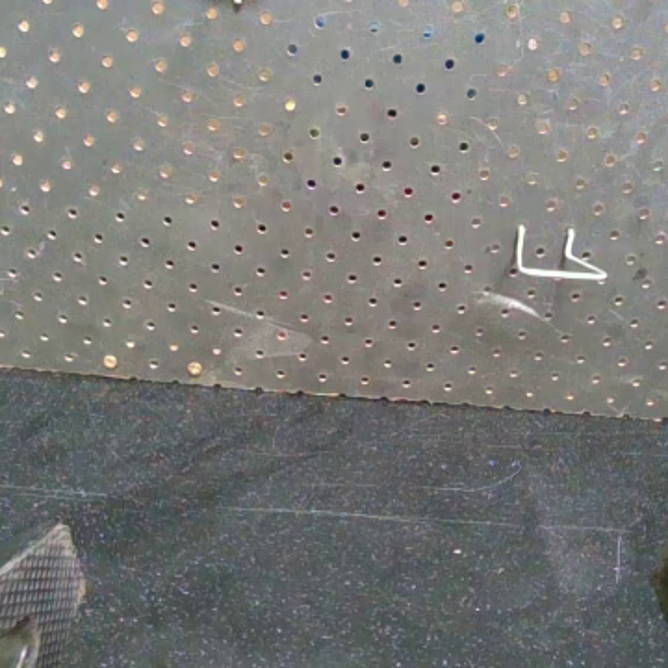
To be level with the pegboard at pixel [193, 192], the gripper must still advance 0.250m.
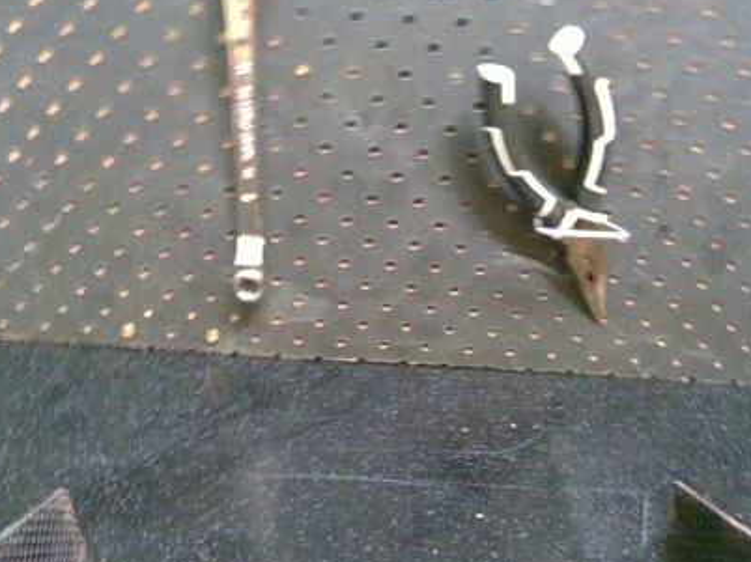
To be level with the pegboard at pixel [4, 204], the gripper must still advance 0.248m.
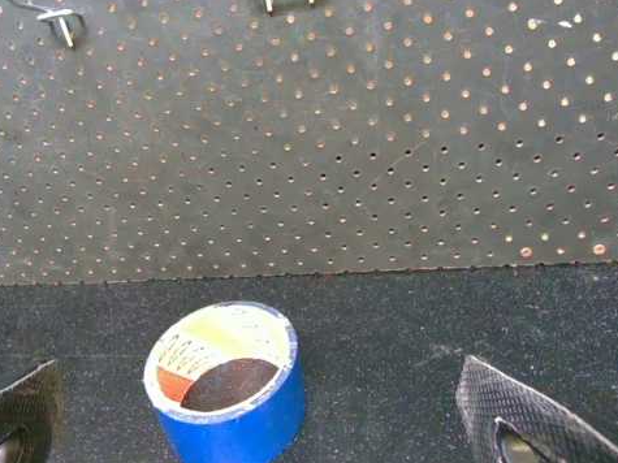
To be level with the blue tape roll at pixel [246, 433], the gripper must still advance 0.067m.
